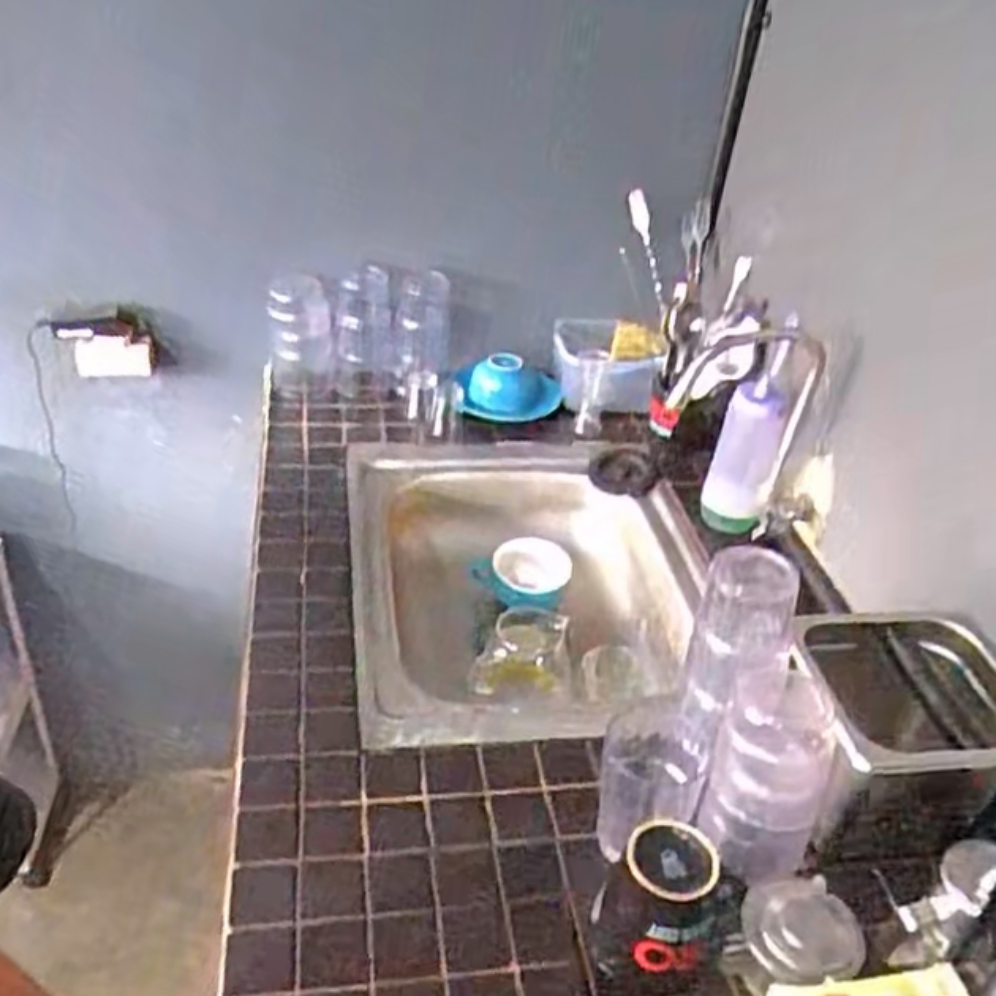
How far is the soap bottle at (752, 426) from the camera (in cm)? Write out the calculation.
Endpoints: (776, 341), (727, 534)
Real size ≈ 22.4 cm
Size in the image = √((776 − 727)² + (534 − 341)²) = 199 px
Focal length ≈ 950 px
Depth = focal length × real size / size in the image = 950 × 22.4 / 199 = 106.9 cm
